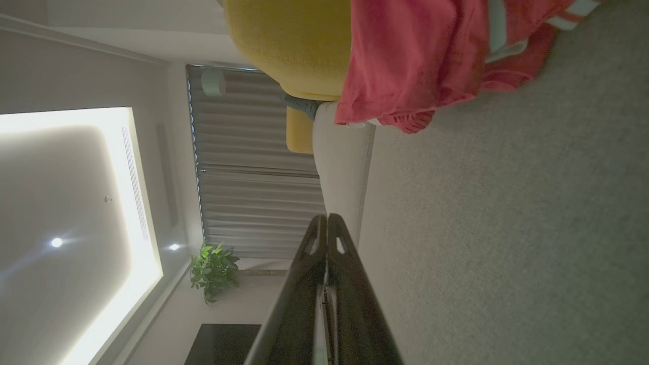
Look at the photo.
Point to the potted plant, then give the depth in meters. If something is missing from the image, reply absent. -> (213, 271), 3.55 m
